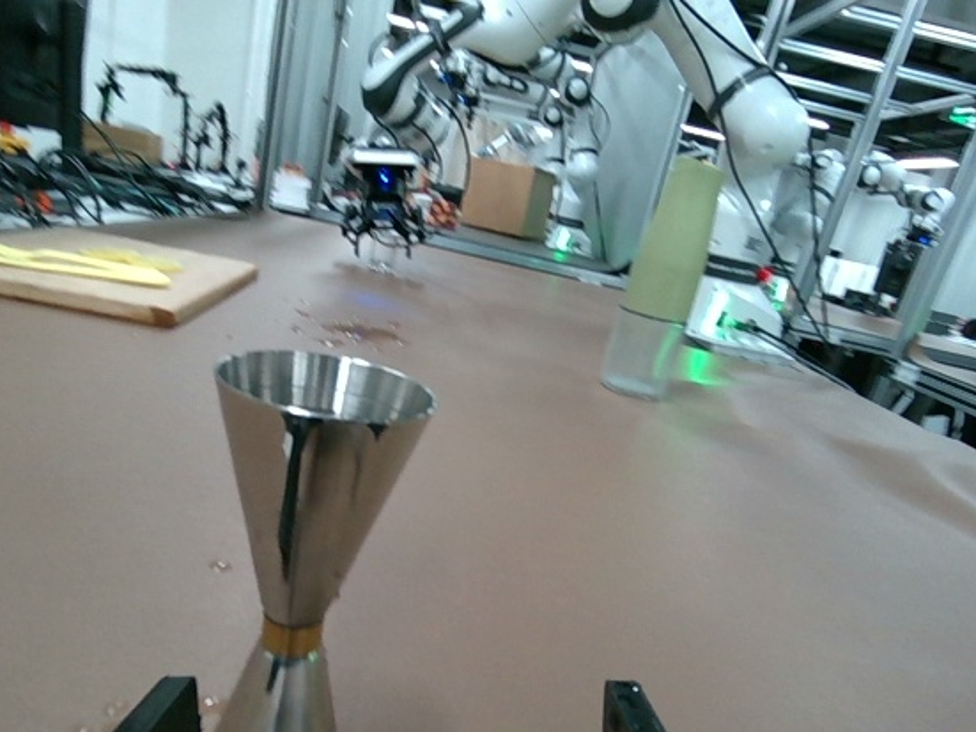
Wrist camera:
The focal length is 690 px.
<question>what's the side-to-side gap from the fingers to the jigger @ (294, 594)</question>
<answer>24 mm left, more or less.</answer>
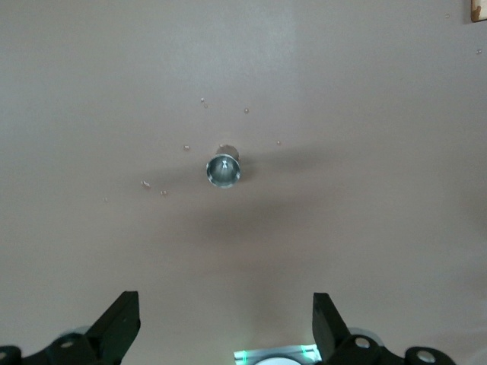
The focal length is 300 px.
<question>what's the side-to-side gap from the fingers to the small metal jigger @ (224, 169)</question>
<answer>24 mm left, more or less.</answer>
